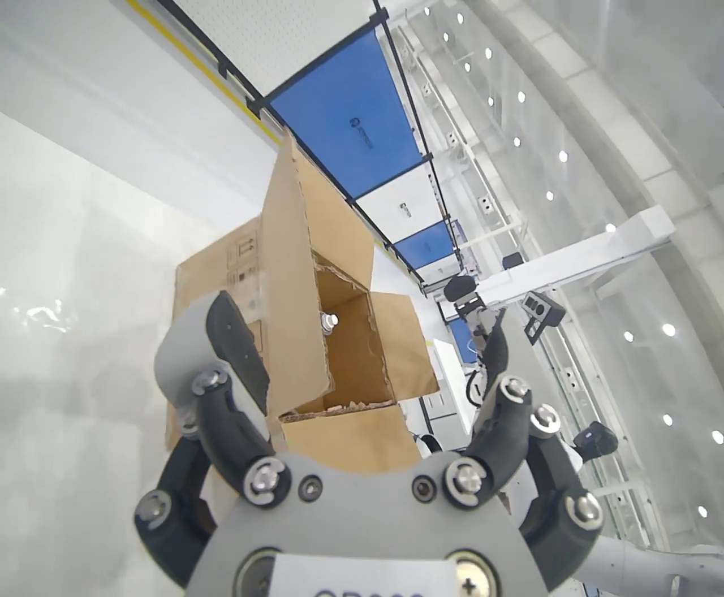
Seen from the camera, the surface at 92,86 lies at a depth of 0.9 meters.
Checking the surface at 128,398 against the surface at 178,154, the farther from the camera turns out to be the surface at 178,154.
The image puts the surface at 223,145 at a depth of 1.6 meters.
